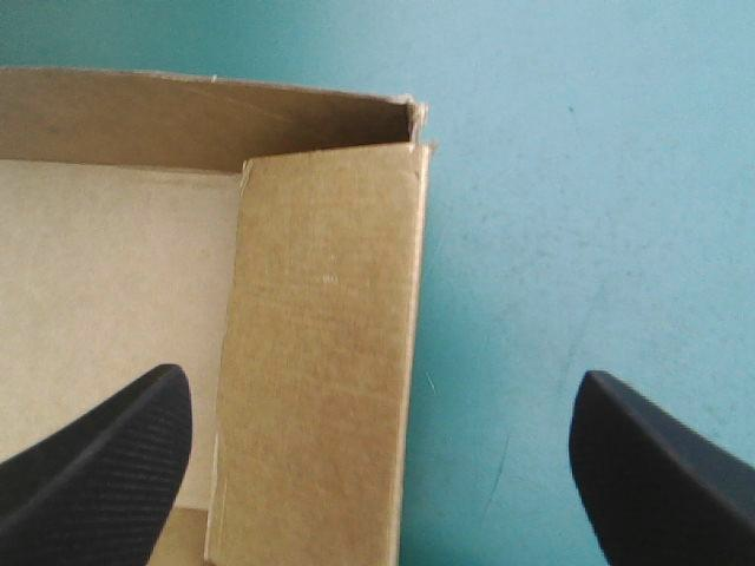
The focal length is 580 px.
How far away from the viewer does the box at (224, 229) sit?
A) 631 millimetres
B) 439 millimetres
C) 306 millimetres
Answer: C
how much to nudge the hand left or right for the box at (224, 229)
A) 81 millimetres to the right
B) 81 millimetres to the left
Answer: B
